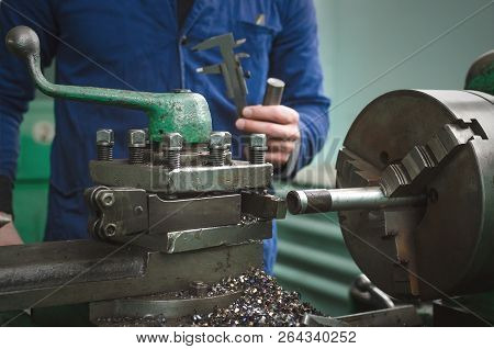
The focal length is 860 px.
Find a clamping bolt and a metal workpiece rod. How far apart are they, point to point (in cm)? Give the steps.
Clamping bolt: at (171, 149), depth ≈ 75.5 cm
Metal workpiece rod: at (346, 200), depth ≈ 78.6 cm
Offset across the image ≈ 16.3 cm
Depth offset = 78.6 − 75.5 = 3.1 cm
Total distance = √(offset across the image² + depth offset²) = √(16.3² + 3.1²) = 16.6 cm
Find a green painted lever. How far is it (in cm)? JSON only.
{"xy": [148, 102], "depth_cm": 78.3}
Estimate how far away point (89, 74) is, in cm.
115.6
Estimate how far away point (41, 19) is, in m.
1.157
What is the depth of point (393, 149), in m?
0.833
